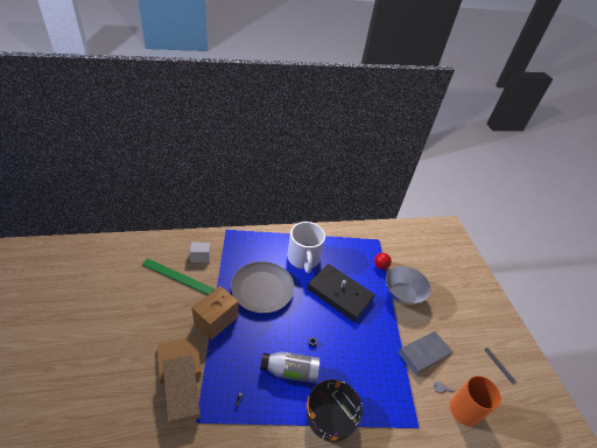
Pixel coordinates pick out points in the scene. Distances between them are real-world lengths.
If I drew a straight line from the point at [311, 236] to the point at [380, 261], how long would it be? 17 cm
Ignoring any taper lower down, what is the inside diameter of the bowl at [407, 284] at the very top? 10 cm
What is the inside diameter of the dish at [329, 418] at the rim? 9 cm
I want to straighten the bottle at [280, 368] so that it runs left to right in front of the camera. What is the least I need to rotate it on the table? 7 degrees
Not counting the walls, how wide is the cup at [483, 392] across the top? 5 cm
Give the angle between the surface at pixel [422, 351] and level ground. 10 degrees
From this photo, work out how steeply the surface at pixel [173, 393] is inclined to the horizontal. 10 degrees
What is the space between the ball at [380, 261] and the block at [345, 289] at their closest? 8 cm
